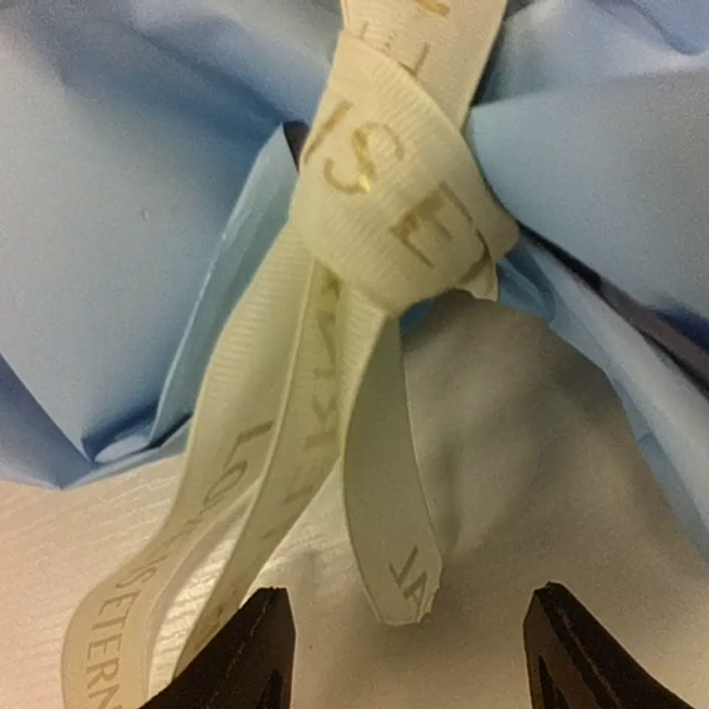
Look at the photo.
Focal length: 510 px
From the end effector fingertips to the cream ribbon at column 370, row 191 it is 8.0 centimetres.
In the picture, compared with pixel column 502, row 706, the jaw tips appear higher.
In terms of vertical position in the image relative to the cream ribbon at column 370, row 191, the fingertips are further down.
